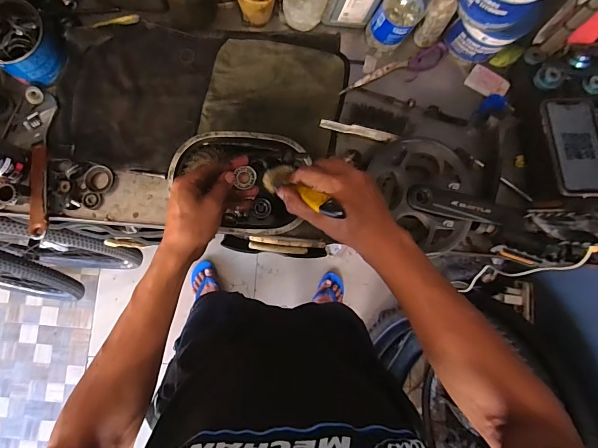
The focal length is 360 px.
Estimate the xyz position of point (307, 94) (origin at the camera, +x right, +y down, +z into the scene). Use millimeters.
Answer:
(10, -218, 597)

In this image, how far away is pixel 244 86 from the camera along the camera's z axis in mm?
581

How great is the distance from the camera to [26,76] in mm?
493

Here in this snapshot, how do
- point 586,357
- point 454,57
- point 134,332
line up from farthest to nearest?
point 586,357 > point 454,57 > point 134,332

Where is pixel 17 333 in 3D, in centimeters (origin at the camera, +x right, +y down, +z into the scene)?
(-106.1, 41.1, 126.2)

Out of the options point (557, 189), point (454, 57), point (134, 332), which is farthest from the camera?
point (454, 57)

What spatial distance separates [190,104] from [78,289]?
2.781ft

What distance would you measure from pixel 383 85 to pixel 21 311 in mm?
1465

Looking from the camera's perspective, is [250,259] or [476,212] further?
[250,259]

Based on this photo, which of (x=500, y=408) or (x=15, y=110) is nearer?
(x=500, y=408)

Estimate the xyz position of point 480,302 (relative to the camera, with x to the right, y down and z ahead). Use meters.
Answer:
(0.516, 0.222, 1.171)

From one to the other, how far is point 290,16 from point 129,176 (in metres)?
0.377

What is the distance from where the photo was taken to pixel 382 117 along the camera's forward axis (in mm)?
596

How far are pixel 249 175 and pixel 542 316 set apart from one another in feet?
3.295

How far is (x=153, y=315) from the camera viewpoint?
38.9cm

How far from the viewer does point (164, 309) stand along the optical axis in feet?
1.312

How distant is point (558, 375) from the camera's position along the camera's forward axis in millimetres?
980

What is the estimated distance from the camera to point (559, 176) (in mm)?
577

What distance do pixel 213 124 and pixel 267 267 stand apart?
90.4cm

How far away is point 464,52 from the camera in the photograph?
621 mm

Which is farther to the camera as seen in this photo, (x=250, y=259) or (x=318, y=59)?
(x=250, y=259)

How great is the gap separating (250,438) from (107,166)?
1.489ft

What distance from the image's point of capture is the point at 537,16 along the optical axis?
562mm
